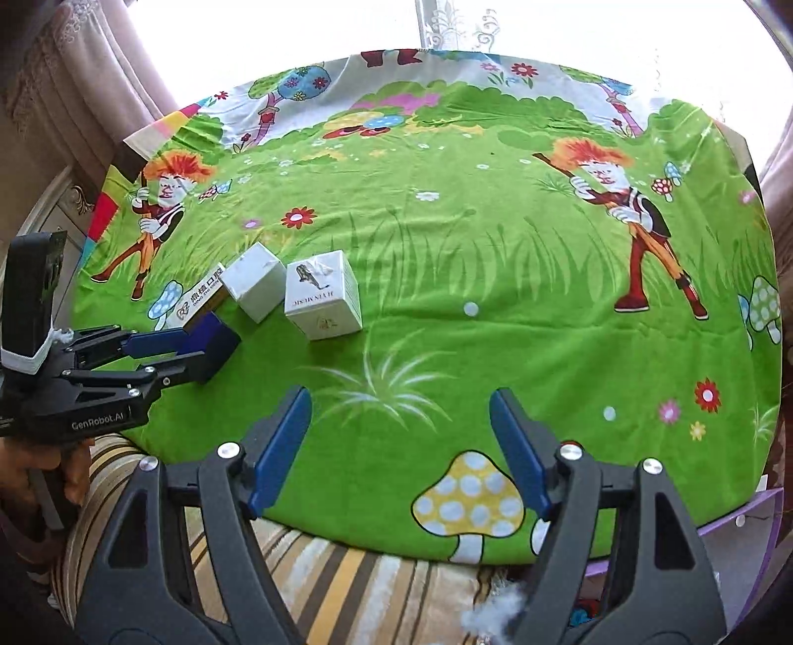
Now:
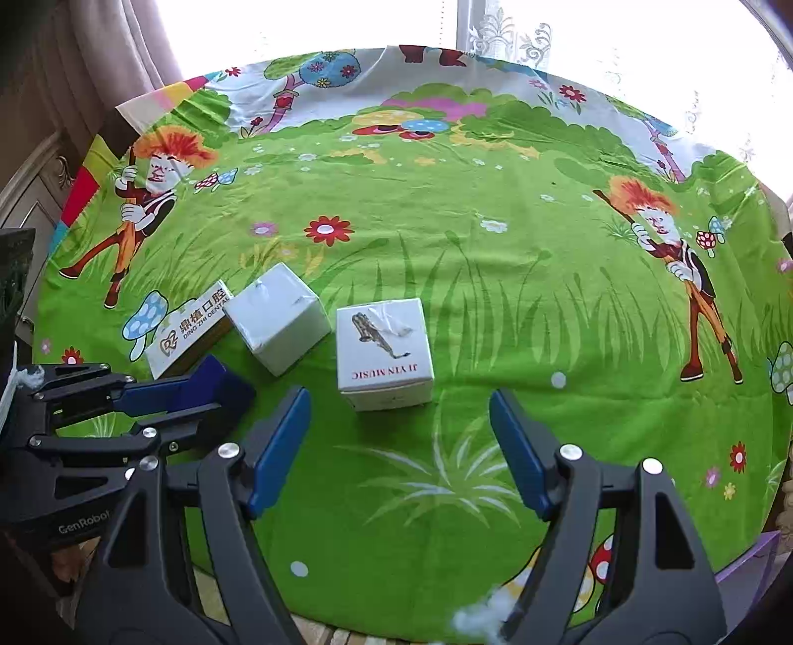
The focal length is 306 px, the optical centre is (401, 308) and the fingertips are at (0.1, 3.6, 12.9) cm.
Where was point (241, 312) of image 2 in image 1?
[231, 278]
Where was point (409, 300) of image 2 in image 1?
[334, 252]
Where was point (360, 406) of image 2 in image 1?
[310, 335]
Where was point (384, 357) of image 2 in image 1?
[313, 290]
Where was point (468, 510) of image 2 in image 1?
[390, 414]
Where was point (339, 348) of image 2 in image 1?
[287, 288]
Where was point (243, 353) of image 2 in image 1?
[236, 311]
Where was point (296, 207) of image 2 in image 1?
[275, 204]
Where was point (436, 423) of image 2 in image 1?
[366, 345]
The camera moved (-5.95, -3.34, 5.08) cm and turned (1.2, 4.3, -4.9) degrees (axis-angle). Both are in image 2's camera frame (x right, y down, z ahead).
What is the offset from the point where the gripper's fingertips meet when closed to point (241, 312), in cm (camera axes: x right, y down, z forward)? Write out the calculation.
Match in image 1: (231, 278)
Lens distortion: too large to triangulate
Estimated depth ≈ 14.8 cm
Right of the camera ≈ -8.6 cm
Down from the camera ≈ 0.2 cm
Offset = (right, down, depth) − fingertips = (-8.6, 0.2, 14.8) − (0.1, 3.6, 12.9) = (-8.7, -3.4, 1.9) cm
Would the fingertips close on that exact spot? no
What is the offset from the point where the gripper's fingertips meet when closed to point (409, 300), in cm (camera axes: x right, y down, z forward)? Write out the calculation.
Match in image 1: (334, 252)
Lens distortion: small
Corrected for the turn = (334, 252) rotated by (-1.2, -4.3, 4.9) degrees = (315, 251)
Shift in x = 315 − 409 = -94 px
Pixels from centre = 315 − 401 = -86 px
Depth = (focal length × move right − pixels from centre × move ahead) / shift = (306 × (-5.95) − (-86) × 5.08) / (-94) = (-1820.7 − (-436.88)) / (-94) = -1383.82 / (-94) = 14.7 cm
Right of the camera = (x − centre x) × depth / focal length = (409 − 401) × 14.7 / 306 = 0.4 cm
Down from the camera = (y − centre y) × depth / focal length = (300 − 308) × 14.7 / 306 = -0.4 cm
Offset = (right, down, depth) − fingertips = (0.4, -0.4, 14.7) − (0.1, 3.6, 12.9) = (0.3, -4.0, 1.8) cm
Would the fingertips close on that exact spot? no
